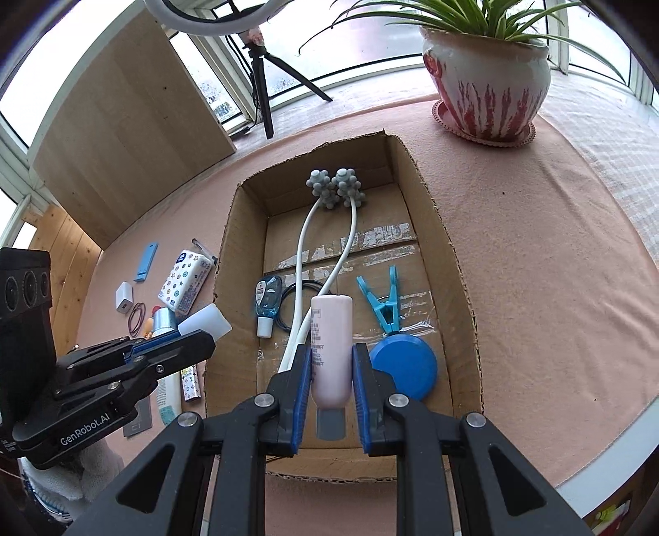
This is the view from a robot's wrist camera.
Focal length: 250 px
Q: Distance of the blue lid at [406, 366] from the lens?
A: 15.7 centimetres
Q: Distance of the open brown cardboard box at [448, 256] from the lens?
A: 14.3 centimetres
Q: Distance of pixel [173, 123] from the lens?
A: 34.8 centimetres
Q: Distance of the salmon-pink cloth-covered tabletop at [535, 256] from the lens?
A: 17.2 centimetres
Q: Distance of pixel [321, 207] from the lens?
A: 26.7 centimetres
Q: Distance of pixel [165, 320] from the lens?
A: 25.6 centimetres
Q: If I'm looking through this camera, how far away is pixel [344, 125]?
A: 34.1 centimetres
